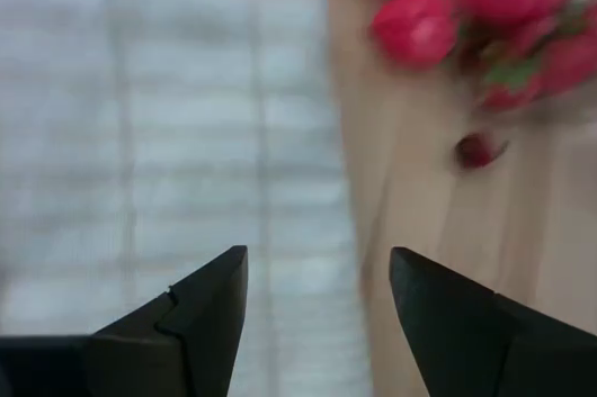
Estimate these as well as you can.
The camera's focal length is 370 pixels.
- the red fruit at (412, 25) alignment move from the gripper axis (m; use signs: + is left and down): (-0.059, -0.077)
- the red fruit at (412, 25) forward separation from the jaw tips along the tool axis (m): 0.125
